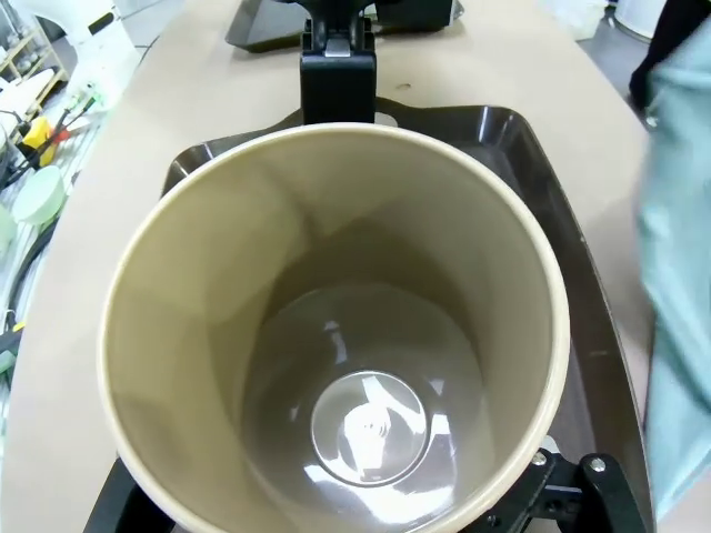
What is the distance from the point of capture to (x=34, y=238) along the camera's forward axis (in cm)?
52.3

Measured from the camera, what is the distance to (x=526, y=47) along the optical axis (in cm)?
38.3

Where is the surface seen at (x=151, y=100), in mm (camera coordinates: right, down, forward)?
(-251, -210, 407)

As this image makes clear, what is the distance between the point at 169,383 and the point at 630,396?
0.696 feet

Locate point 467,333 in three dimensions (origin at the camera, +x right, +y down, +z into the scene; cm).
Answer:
(3.8, 2.1, 14.0)

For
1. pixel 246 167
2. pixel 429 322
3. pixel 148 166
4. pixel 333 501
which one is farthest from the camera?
pixel 148 166

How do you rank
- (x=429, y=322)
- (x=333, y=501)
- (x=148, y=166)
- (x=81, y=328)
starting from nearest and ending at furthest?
(x=333, y=501) < (x=429, y=322) < (x=81, y=328) < (x=148, y=166)

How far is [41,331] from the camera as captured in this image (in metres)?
0.263

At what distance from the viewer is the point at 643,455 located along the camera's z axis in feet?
0.515

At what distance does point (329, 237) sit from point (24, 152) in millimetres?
823

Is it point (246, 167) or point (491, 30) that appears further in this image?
point (491, 30)

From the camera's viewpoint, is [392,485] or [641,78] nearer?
[392,485]

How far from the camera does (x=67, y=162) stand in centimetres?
61.4

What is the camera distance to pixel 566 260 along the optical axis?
0.757 ft

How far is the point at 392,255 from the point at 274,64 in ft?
1.193

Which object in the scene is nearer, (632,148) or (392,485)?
(392,485)

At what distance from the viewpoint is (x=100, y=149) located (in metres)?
0.374

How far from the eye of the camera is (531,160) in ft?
0.869

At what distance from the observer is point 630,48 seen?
1.870m

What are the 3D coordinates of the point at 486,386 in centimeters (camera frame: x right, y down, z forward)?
(4.2, 3.7, 12.7)

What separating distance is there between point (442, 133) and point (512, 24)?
26.3 cm

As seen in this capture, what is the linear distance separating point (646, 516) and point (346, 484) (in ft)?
0.524

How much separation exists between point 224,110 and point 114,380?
35.8cm
